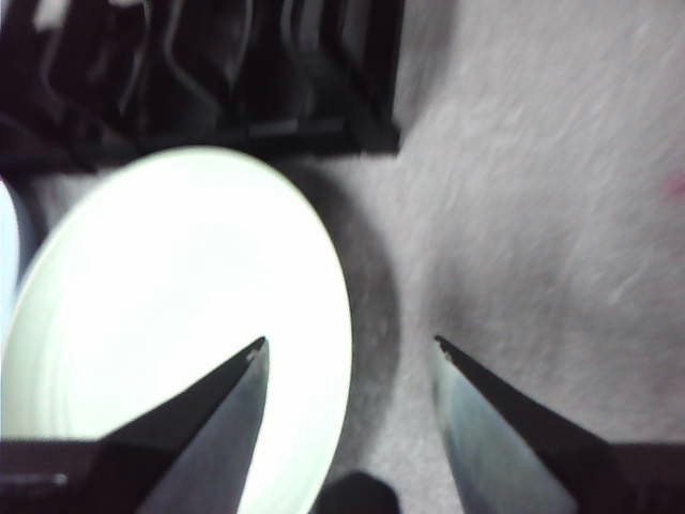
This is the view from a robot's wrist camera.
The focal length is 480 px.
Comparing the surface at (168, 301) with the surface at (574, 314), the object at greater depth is the surface at (168, 301).
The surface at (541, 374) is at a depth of 0.175 metres.
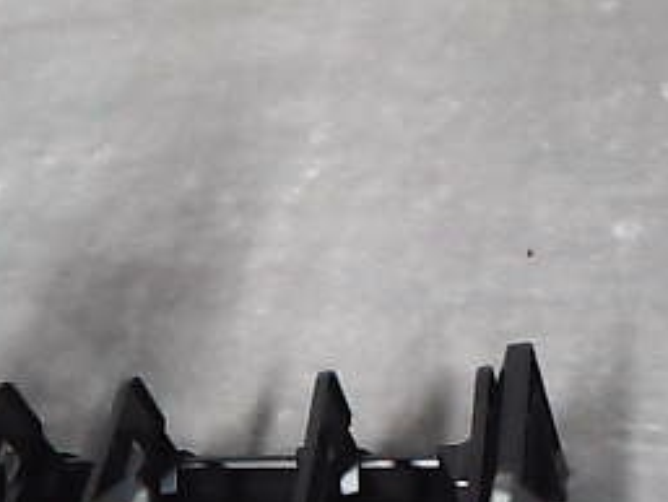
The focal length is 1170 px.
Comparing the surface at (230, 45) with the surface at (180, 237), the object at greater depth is the surface at (230, 45).
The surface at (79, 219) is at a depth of 0.593 metres.
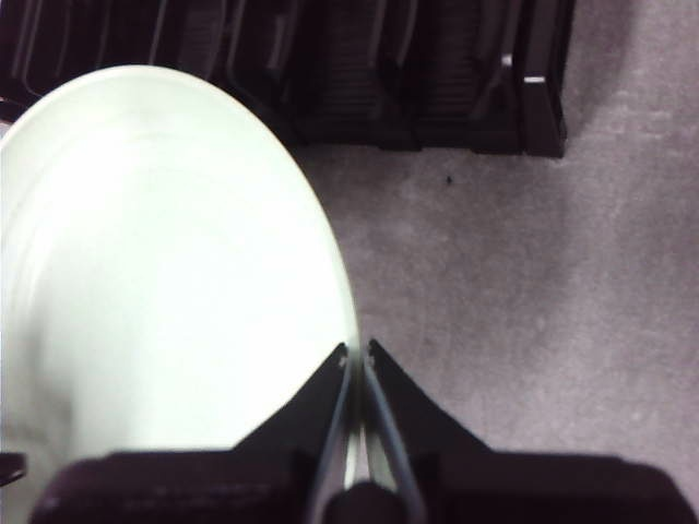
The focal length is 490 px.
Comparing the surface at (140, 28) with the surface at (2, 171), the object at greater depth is the surface at (140, 28).
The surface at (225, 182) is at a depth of 0.162 metres.
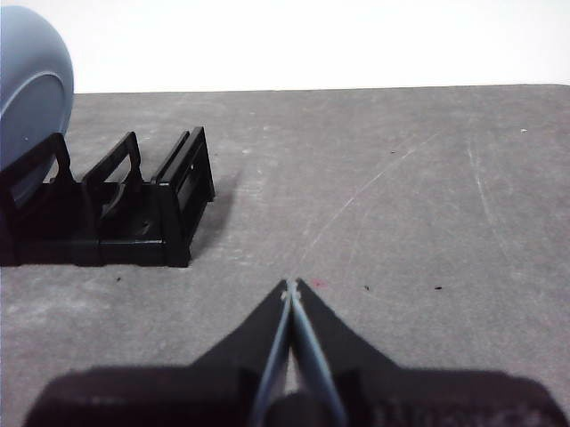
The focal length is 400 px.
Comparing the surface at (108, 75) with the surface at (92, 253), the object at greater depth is the surface at (108, 75).
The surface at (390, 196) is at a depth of 0.415 metres.
